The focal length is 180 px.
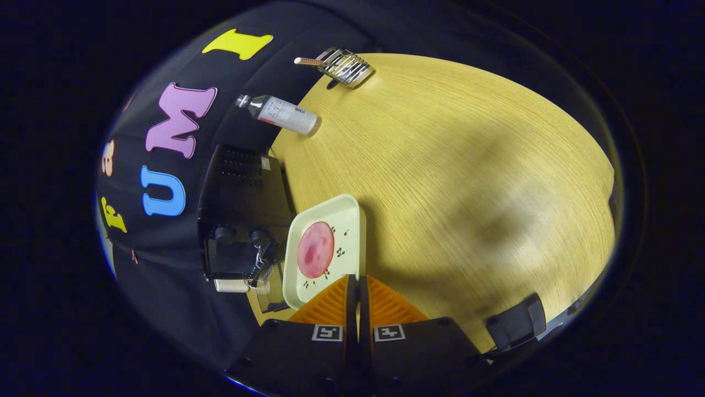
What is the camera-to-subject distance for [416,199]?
18.1 cm

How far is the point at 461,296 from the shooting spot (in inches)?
4.83

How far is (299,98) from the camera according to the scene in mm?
587

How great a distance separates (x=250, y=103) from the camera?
25.0 cm

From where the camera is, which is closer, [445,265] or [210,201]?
[445,265]

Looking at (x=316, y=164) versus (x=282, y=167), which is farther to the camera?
(x=282, y=167)

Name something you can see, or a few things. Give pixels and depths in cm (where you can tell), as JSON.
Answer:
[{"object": "shiny wire rack", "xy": [344, 66]}, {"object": "clear bottle", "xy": [281, 114]}, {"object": "tray", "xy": [308, 286], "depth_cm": 20.9}]

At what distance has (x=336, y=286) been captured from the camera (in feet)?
0.396

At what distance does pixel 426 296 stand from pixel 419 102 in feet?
0.869

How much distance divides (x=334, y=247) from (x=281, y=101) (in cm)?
33.0

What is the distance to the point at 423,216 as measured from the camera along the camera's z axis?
172 millimetres

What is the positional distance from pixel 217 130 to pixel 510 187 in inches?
34.19

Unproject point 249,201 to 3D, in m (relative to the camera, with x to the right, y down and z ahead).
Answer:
(-0.186, -0.008, 0.273)

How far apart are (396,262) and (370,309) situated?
0.314 feet

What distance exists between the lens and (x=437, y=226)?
15.9 centimetres

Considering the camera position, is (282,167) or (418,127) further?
(282,167)

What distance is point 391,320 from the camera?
0.079 meters

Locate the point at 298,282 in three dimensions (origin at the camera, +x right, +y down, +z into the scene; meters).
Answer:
(-0.084, 0.126, 0.228)
